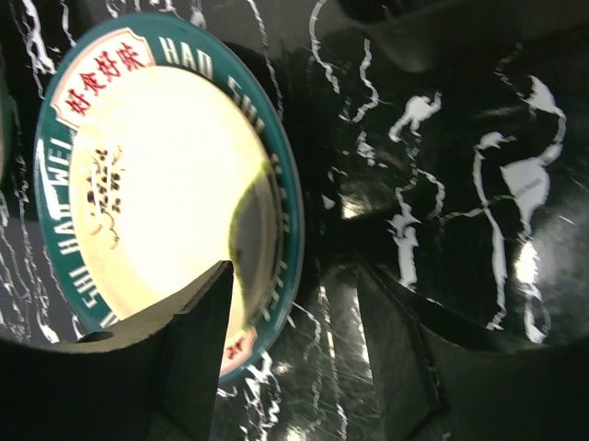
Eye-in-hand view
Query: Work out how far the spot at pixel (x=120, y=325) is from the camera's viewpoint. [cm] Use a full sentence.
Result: In camera coordinates, the spot at pixel (x=120, y=325) has a depth of 8.5 centimeters.
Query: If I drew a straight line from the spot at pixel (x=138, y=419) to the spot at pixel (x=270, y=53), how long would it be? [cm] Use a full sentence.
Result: The spot at pixel (x=138, y=419) and the spot at pixel (x=270, y=53) sit about 15.7 centimeters from each other.
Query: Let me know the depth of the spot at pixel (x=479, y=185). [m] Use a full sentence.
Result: The camera sees the spot at pixel (x=479, y=185) at a depth of 0.137 meters.
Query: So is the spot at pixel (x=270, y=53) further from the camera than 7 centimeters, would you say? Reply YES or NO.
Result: YES
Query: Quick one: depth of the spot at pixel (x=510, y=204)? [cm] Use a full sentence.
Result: In camera coordinates, the spot at pixel (x=510, y=204) has a depth of 13.3 centimeters.
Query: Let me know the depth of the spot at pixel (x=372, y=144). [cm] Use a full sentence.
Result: Along the camera's viewing axis, the spot at pixel (x=372, y=144) is 15.4 centimeters out.
